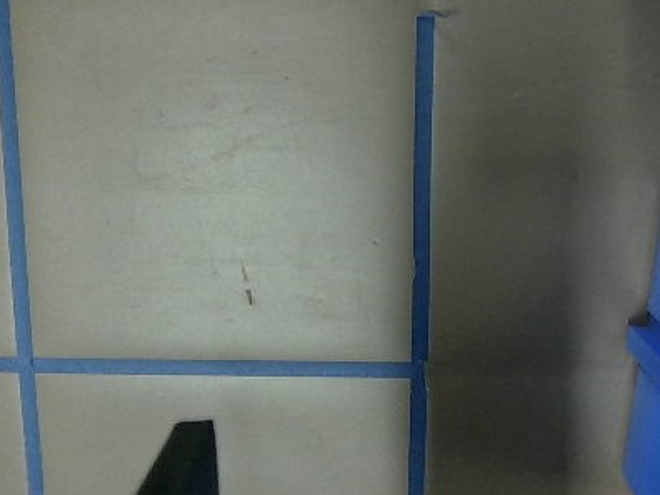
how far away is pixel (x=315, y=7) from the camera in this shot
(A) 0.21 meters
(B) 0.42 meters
B
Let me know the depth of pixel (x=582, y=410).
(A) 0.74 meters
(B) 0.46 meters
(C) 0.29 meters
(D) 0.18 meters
B
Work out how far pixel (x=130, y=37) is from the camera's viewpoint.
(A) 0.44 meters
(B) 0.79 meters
A
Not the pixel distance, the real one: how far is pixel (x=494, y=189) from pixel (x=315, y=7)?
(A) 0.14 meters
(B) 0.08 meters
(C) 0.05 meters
A
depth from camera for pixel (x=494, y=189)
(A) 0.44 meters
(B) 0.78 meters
A
